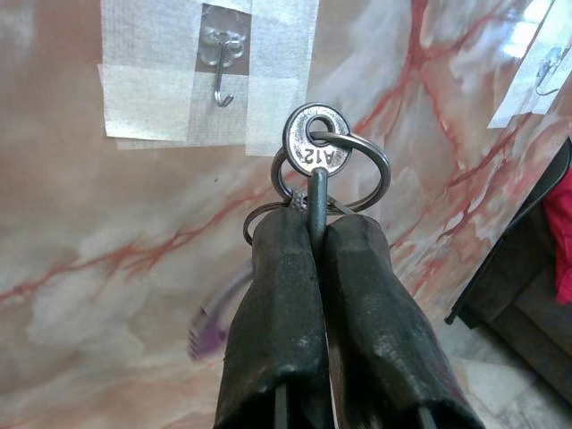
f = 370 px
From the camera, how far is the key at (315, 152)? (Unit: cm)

about 9.8 centimetres

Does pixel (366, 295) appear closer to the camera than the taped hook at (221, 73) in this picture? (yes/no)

yes

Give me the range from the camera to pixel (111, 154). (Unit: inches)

about 6.1 inches

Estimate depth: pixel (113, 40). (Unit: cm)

about 13.1 centimetres

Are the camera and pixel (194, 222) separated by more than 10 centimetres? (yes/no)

yes

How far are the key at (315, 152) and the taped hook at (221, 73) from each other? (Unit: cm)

about 8.4 centimetres

